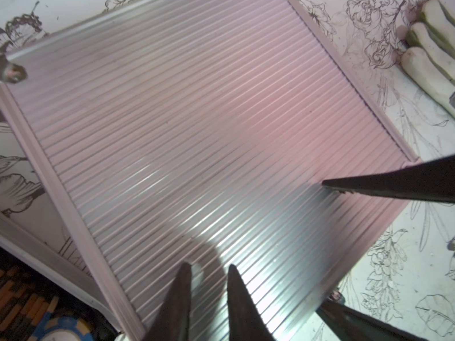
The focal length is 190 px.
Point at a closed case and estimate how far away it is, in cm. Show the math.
Pixel: (196, 130)
Endpoints: (89, 231), (349, 83)
Size in the image = √((349 − 89)² + (231 − 83)²) = 299 px
Physical size ≈ 19.2 cm
Depth = focal length × physical size ÷ size in the image = 190 × 19.2 ÷ 299 = 12.2 cm
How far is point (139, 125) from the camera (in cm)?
11.0
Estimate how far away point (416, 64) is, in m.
0.230
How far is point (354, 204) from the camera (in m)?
0.124
